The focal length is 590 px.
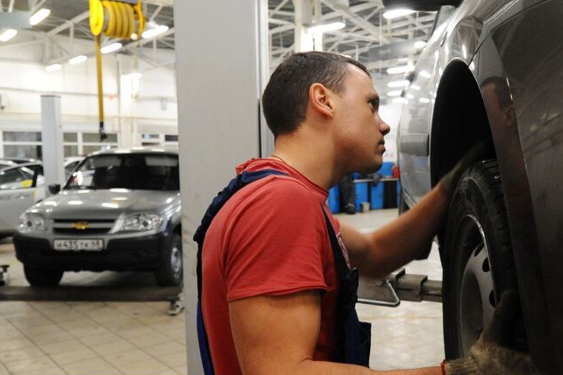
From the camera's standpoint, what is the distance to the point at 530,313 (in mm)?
825

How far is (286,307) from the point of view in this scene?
952 mm

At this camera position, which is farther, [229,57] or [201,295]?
[229,57]

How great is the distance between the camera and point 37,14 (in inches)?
400

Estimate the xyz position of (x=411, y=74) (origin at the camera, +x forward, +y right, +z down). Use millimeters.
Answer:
(2096, 478, -407)

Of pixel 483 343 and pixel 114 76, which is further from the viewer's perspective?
pixel 114 76

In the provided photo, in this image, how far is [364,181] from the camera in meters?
11.6

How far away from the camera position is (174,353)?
3.77 m

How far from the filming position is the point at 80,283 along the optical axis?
19.3 feet

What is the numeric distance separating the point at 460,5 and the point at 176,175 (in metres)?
4.41

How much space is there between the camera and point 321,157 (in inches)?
48.1

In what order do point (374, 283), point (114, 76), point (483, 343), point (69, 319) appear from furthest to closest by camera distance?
point (114, 76) → point (69, 319) → point (374, 283) → point (483, 343)

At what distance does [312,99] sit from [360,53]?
1463 centimetres

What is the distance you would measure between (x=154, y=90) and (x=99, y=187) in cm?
1544

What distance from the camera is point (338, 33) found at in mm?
15999

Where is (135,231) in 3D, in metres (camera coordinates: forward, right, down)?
(4.90, -1.14, 0.36)

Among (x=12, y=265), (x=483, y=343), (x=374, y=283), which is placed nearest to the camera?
(x=483, y=343)

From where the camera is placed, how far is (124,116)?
770 inches

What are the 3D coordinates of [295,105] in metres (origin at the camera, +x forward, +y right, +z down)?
(1.24, 0.03, -0.17)

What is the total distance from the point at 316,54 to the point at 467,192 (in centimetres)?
45

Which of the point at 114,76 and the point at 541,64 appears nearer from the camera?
the point at 541,64

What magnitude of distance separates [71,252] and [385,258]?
3.95 meters

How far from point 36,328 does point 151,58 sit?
17039 mm
